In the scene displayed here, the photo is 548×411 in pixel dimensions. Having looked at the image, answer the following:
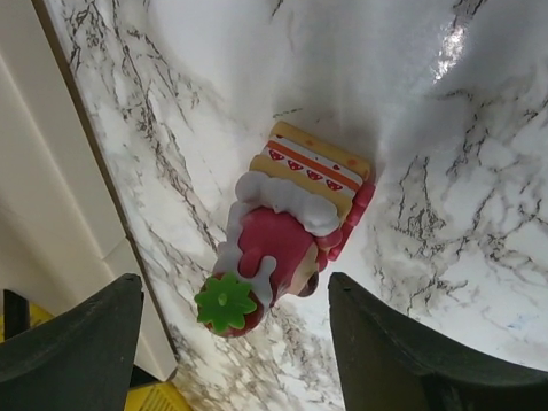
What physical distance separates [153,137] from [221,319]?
105 millimetres

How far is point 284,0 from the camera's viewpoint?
0.130 meters

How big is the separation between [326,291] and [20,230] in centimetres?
22.9

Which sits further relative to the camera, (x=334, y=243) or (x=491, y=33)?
(x=334, y=243)

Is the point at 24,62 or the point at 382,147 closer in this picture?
the point at 382,147

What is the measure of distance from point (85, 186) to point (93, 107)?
0.044 metres

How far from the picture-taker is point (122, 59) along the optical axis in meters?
0.178

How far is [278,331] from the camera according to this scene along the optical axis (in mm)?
300

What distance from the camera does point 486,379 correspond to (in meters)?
0.063

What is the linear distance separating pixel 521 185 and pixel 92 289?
11.90 inches

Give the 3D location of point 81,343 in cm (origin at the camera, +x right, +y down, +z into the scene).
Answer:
(-4.1, 2.9, 9.2)

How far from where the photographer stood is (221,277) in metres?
0.137

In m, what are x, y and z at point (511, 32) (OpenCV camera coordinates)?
(0.056, -0.041, 0.110)

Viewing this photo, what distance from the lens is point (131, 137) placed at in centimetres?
21.5

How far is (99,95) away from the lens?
0.202 m

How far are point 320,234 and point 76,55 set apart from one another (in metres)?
0.131

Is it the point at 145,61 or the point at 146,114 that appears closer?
the point at 145,61

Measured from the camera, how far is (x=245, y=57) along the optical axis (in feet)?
0.493

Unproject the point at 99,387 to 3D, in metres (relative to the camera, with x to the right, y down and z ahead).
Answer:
(-0.041, 0.043, 0.102)

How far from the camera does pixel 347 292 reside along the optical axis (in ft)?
0.402

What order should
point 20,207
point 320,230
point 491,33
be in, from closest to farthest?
1. point 491,33
2. point 320,230
3. point 20,207

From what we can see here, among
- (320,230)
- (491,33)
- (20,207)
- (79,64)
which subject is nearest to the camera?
(491,33)

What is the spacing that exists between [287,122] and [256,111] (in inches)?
0.49
